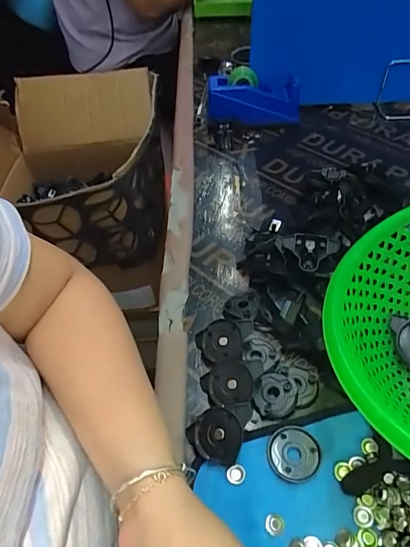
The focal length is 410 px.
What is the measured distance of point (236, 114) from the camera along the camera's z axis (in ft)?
2.20

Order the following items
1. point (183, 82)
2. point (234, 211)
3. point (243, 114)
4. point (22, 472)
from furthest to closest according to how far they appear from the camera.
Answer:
1. point (183, 82)
2. point (243, 114)
3. point (234, 211)
4. point (22, 472)

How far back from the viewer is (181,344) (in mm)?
422

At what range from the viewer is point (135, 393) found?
0.31 meters

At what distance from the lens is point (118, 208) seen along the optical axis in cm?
61.0

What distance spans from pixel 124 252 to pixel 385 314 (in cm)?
41.8

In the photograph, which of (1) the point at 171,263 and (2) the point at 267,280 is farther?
(1) the point at 171,263

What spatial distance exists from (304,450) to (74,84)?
0.84 meters

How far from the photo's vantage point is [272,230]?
50.3 cm

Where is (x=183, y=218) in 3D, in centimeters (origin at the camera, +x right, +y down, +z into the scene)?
(-2.8, -7.2, 54.3)

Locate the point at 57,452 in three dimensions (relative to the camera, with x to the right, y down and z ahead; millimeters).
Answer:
(-110, 134, 310)

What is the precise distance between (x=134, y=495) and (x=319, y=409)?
0.18 m

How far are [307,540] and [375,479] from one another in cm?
7.1

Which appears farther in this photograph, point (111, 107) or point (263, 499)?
point (111, 107)

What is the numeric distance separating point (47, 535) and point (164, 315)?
0.22 metres

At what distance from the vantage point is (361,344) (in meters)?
0.33

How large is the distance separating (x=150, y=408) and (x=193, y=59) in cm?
75.8

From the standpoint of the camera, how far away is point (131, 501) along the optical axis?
10.10 inches

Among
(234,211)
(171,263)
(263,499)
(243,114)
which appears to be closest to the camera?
(263,499)

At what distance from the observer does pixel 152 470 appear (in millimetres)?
261

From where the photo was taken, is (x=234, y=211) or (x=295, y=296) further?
(x=234, y=211)

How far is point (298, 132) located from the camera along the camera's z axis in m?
0.66

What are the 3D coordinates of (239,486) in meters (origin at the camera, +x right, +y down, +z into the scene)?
(0.028, 0.171, 0.332)
